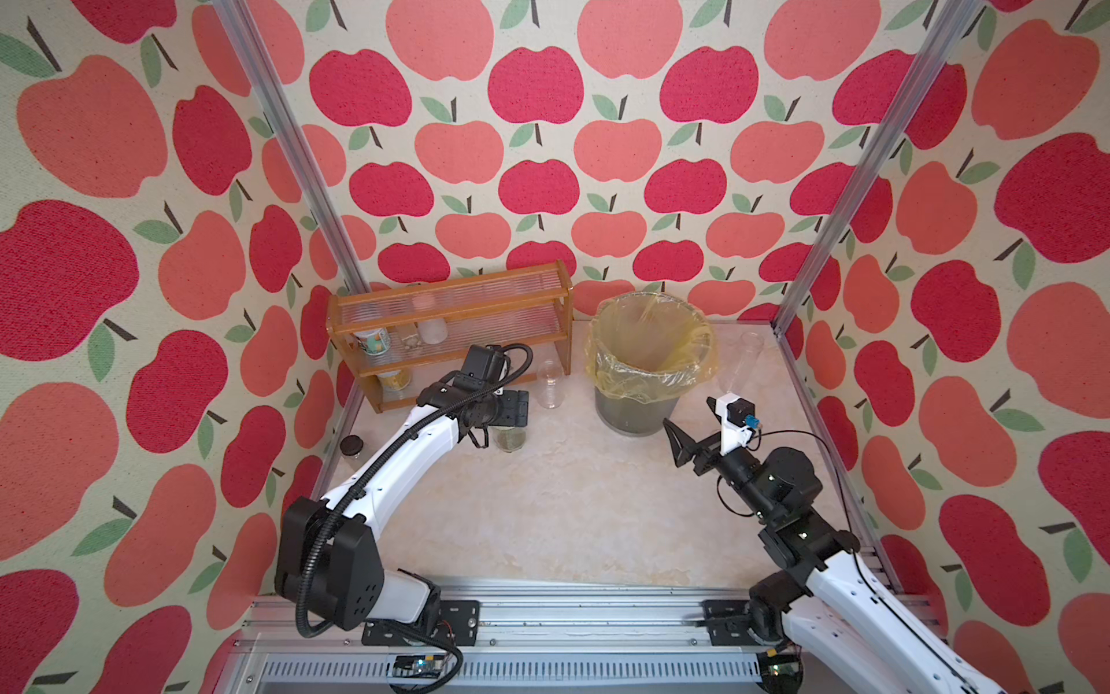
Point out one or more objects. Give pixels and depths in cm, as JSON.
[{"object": "clear jar with mung beans", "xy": [550, 373], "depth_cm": 99.3}, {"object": "yellow container lower shelf", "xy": [397, 379], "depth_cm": 102.3}, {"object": "white bottle on shelf", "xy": [433, 331], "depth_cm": 97.1}, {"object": "small glass jar on shelf", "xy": [413, 345], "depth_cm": 96.4}, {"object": "wooden spice rack shelf", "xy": [380, 336], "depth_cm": 93.0}]
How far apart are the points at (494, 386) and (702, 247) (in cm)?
72.0
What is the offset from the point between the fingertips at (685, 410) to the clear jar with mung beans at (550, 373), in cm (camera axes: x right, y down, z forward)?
-23.9, -5.8, 25.8
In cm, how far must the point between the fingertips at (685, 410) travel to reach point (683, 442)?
9.2
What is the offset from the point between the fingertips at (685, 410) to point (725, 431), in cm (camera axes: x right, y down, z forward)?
2.7, 2.0, -10.3
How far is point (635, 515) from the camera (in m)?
0.882
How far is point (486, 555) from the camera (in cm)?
83.0
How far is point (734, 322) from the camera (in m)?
1.274
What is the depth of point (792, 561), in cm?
56.0
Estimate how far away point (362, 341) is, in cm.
92.8
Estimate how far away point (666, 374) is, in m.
0.775
